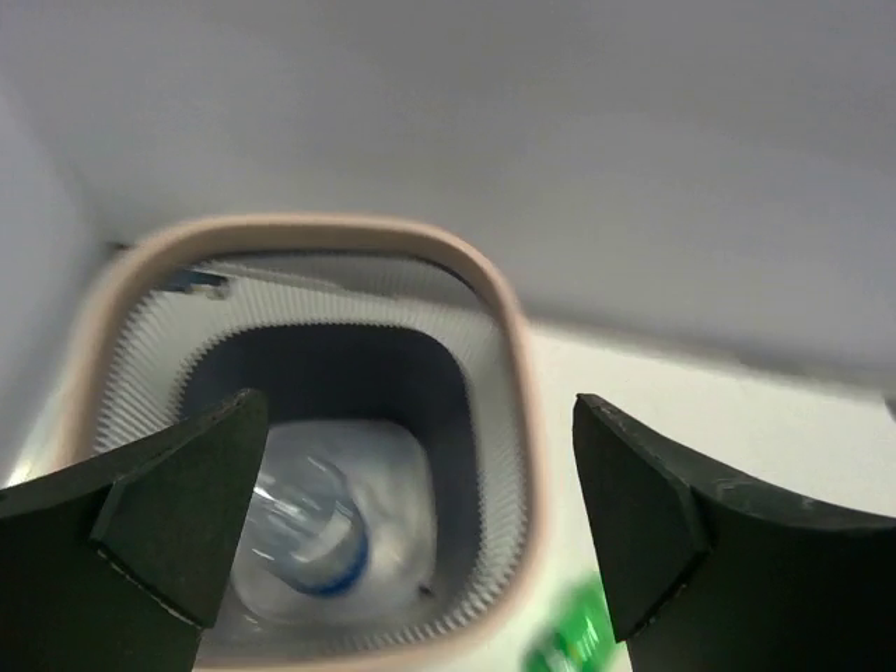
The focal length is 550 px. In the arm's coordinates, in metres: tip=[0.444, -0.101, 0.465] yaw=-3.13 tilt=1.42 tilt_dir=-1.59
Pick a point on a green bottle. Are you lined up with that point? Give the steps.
Green bottle: at (580, 644)
Where the gripper would land if lowered straight down: (354, 591)
Error right in the picture ≈ 0.202 m
Error up in the picture ≈ -0.045 m
Picture right, in the arm's axes = (cos(yaw), sin(yaw)) = (cos(-3.13), sin(-3.13)) = (-1.000, -0.012)
Picture up, in the arm's axes = (-sin(yaw), cos(yaw)) = (0.012, -1.000)
Move = error right · picture right + error up · picture up = 0.202 · (-1.000, -0.012) + (-0.045) · (0.012, -1.000) = (-0.203, 0.043) m
Target = tip + move = (0.444, -0.101) + (-0.203, 0.043) = (0.241, -0.058) m
Distance to move = √((-0.203)² + 0.043²) = 0.208 m
Lined up (within 0.02 m)? 0.208 ≥ 0.02, so no
